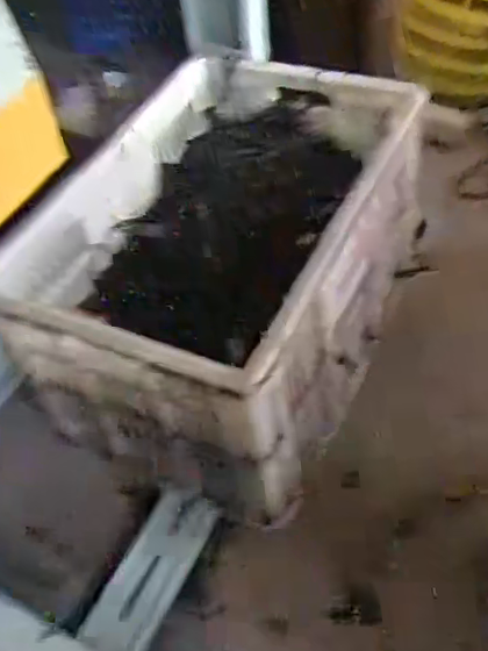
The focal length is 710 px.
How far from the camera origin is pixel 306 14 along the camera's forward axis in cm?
106.5

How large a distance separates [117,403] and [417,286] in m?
0.50

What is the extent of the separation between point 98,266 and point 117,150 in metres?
0.15

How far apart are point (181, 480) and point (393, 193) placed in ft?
1.54

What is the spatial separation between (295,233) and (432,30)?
0.56 m

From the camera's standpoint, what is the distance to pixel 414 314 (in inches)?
41.93

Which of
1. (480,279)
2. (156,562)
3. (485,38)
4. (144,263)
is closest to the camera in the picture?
(156,562)

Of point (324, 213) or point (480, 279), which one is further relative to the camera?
point (480, 279)

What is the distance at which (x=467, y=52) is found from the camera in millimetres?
1308

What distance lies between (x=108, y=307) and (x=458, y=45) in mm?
828

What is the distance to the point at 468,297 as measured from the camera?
109.6cm

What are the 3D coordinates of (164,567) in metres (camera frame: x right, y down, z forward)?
(-0.094, 0.285, 0.861)

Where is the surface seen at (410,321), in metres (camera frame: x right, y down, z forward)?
(0.251, -0.006, 1.061)

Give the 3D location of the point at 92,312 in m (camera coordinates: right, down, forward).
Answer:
(-0.204, -0.019, 0.967)

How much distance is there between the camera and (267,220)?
0.97 meters

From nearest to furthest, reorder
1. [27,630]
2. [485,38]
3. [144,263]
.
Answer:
1. [27,630]
2. [144,263]
3. [485,38]

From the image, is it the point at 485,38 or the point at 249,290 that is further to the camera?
the point at 485,38

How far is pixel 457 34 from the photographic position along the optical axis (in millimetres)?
1263

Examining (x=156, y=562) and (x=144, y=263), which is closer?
(x=156, y=562)

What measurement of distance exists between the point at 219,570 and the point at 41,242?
0.46m

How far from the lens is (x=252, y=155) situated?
0.97 metres

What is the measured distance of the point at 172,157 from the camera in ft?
3.10

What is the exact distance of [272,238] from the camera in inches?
38.53
